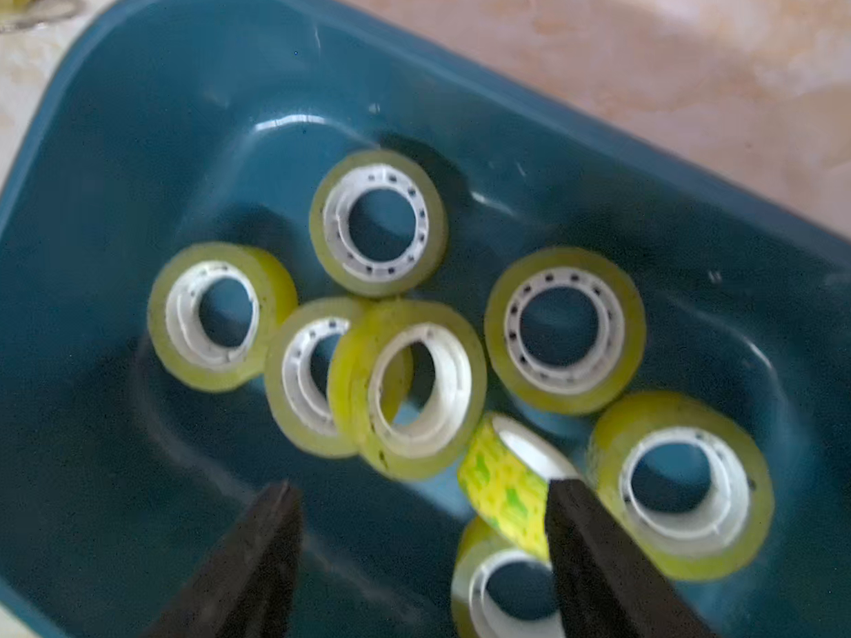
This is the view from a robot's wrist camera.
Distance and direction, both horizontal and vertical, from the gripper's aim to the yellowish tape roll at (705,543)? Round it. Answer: right: 0.09 metres and down: 0.05 metres
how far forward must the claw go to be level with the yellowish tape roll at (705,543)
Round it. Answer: 0.03 metres
